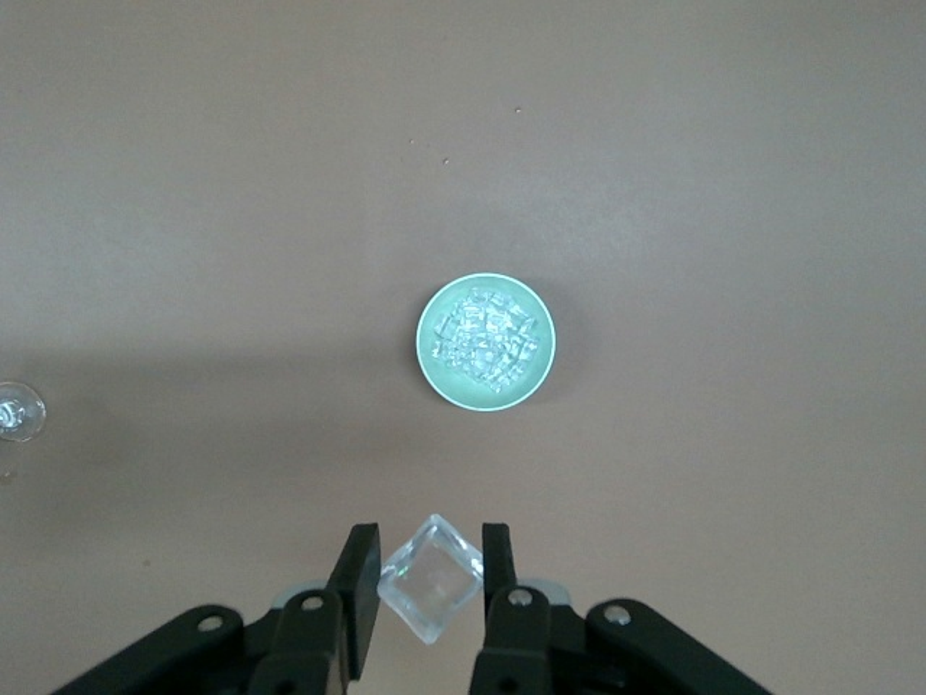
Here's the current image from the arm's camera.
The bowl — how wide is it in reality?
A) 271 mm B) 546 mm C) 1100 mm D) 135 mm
D)
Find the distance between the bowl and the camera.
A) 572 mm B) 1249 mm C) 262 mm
A)
